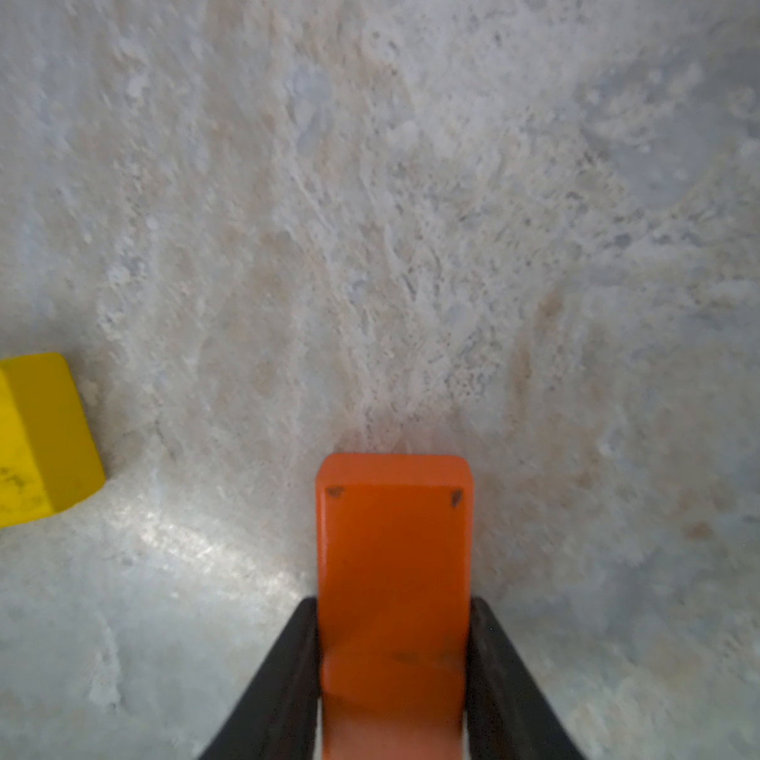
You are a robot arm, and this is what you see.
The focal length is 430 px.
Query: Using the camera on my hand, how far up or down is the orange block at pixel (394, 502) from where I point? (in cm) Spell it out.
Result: Up by three centimetres.
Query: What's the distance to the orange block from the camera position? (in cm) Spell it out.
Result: Eight centimetres.
